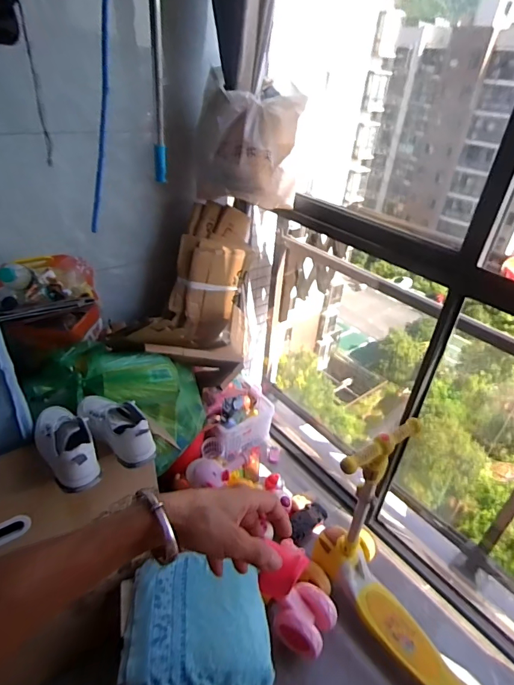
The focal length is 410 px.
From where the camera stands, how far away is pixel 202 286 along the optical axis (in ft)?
4.76

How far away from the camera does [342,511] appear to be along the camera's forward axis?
1.68m

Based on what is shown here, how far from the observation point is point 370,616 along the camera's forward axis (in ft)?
4.06

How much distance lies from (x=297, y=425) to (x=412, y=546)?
0.68 m

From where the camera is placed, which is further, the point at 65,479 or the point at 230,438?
the point at 230,438

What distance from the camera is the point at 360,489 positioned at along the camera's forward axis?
115.1 cm

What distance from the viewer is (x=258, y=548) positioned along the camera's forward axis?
13.57 inches

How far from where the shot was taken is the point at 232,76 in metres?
1.14

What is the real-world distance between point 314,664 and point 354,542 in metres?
0.34

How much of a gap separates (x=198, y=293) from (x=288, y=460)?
90.0 centimetres

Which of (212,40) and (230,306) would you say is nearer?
(212,40)

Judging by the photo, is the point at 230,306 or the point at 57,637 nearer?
the point at 57,637

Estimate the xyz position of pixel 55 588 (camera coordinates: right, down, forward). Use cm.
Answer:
(-13.4, 16.3, 27.2)

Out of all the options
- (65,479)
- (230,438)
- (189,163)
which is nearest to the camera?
(65,479)

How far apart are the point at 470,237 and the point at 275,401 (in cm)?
122.6

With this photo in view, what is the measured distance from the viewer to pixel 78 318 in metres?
1.12

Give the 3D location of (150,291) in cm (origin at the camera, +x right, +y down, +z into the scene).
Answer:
(-37.8, -18.1, 145.9)

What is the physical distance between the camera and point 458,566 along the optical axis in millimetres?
1446

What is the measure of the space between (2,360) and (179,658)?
774 mm

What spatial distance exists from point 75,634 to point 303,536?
78.6cm

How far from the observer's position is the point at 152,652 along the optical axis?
3.084 feet

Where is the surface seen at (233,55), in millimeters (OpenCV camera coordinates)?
(-63, -781, 1117)

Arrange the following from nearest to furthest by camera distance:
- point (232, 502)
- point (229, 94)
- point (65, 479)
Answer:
1. point (232, 502)
2. point (65, 479)
3. point (229, 94)
